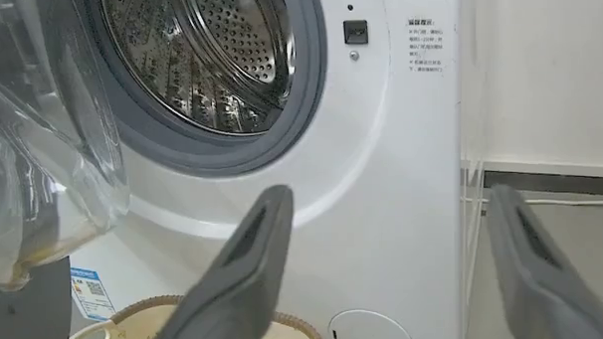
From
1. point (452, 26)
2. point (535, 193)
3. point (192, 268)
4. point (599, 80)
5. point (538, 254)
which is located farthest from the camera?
point (535, 193)

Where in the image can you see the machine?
(399, 238)

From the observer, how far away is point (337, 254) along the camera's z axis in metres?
0.565

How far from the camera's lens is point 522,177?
0.987m

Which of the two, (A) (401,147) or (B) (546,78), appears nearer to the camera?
(A) (401,147)

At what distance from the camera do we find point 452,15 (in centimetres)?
38.9

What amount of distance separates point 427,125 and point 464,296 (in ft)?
0.786

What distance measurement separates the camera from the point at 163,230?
0.662 meters

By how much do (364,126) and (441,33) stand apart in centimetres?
12.7

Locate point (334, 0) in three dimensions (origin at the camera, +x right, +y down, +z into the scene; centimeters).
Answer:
(3.0, -15.3, 44.3)

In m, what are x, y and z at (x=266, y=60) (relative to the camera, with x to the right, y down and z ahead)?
(-0.058, -0.187, 0.856)

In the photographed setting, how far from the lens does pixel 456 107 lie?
0.425 m

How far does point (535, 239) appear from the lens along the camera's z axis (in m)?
0.086

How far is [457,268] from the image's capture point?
512 millimetres

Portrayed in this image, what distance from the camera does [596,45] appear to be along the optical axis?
0.817 m

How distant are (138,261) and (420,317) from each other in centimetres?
39.5

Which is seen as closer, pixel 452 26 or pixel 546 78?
pixel 452 26

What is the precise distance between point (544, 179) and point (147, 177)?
771 millimetres
